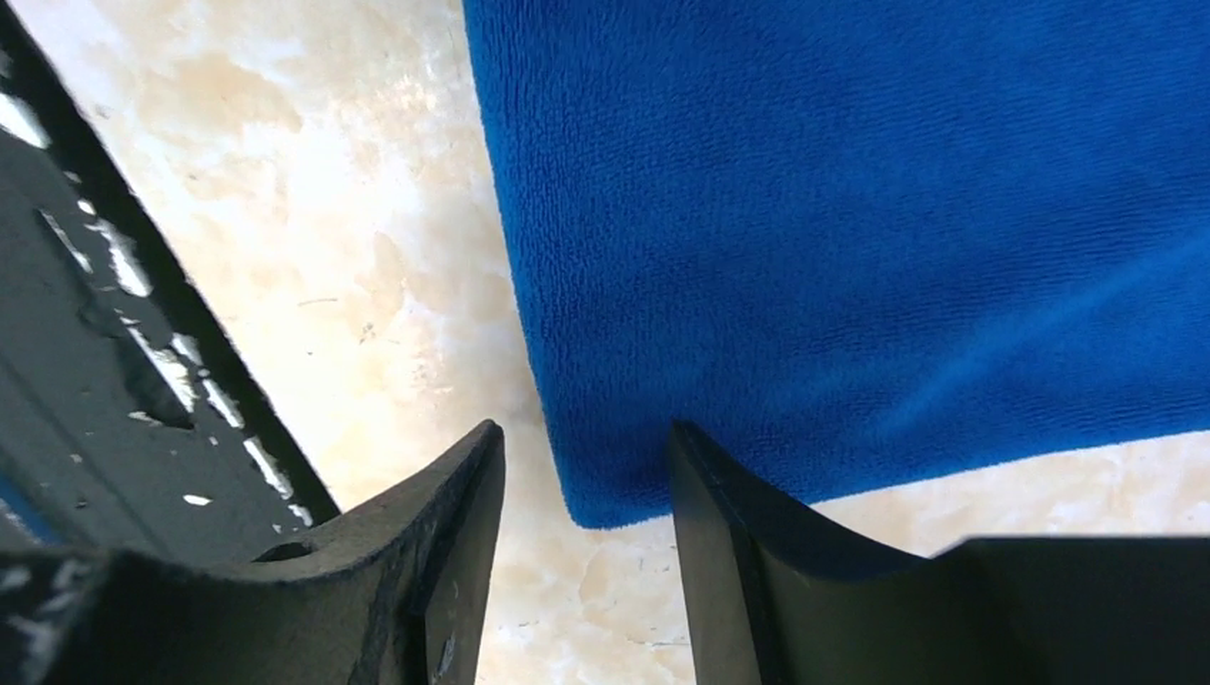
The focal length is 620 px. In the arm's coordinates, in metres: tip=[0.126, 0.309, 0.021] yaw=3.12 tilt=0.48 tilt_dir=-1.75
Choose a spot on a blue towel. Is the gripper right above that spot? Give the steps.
Blue towel: at (855, 200)
Where the gripper would land: (588, 426)
Gap right in the picture ≈ 0.059 m
Gap up in the picture ≈ 0.054 m
Picture right, in the arm's axes = (cos(yaw), sin(yaw)) = (cos(3.12), sin(3.12)) = (-1.000, 0.022)
Picture up, in the arm's axes = (-sin(yaw), cos(yaw)) = (-0.022, -1.000)
Move = gap right · picture right + gap up · picture up = 0.059 · (-1.000, 0.022) + 0.054 · (-0.022, -1.000) = (-0.060, -0.053) m
New position = tip + move = (0.126, 0.309) + (-0.060, -0.053) = (0.066, 0.256) m
Length of the move = √((-0.060)² + (-0.053)²) = 0.080 m
Lined up (within 0.02 m)? 0.080 ≥ 0.02, so no
